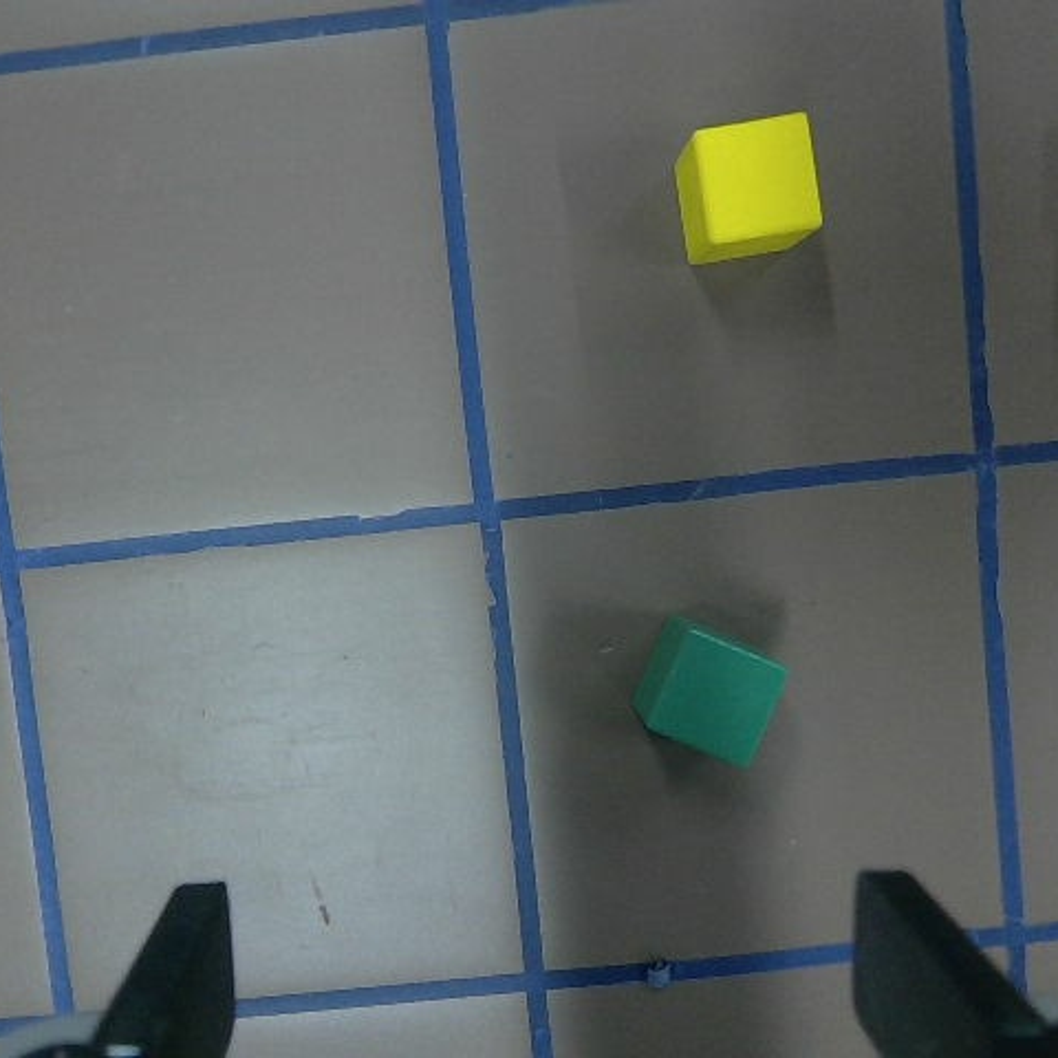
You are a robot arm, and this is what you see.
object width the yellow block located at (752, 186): 6.5 cm
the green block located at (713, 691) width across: 6.3 cm
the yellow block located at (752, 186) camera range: 44.5 cm
